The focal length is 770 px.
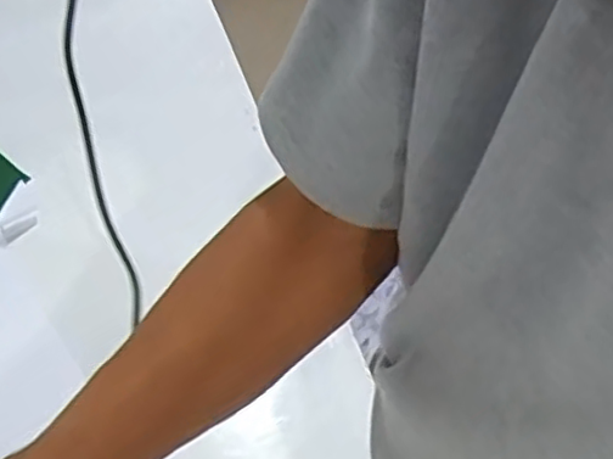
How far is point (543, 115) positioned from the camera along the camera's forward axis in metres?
0.274

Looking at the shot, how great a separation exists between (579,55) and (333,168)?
5.83 inches

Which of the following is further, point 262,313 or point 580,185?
point 262,313

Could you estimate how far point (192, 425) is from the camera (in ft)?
1.328

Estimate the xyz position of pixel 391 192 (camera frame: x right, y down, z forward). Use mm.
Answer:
(40, -17, 377)

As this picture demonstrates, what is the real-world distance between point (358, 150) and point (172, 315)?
0.425 feet

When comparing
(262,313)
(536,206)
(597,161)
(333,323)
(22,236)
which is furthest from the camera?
(22,236)

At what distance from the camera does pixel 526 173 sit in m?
0.290

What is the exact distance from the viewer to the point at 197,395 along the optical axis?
39.3 centimetres

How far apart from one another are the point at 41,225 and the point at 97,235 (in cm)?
5.8

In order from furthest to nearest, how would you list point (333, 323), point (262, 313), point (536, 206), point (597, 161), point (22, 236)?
point (22, 236) > point (333, 323) > point (262, 313) > point (536, 206) > point (597, 161)

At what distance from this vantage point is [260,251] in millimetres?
400

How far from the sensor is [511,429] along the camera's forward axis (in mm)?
316

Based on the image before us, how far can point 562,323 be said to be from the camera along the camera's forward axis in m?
0.290

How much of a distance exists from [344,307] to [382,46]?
0.517ft

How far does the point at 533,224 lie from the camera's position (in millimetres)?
295

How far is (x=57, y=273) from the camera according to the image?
29.22 inches

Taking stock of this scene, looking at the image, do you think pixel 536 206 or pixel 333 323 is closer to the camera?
pixel 536 206

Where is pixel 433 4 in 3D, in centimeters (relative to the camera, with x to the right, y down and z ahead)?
(4.6, -8.3, 29.2)

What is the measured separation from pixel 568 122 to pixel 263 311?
0.596 ft

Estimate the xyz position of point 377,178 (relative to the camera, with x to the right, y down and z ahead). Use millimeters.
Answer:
(33, -24, 372)

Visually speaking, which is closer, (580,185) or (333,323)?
(580,185)

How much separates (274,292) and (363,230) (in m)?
0.056
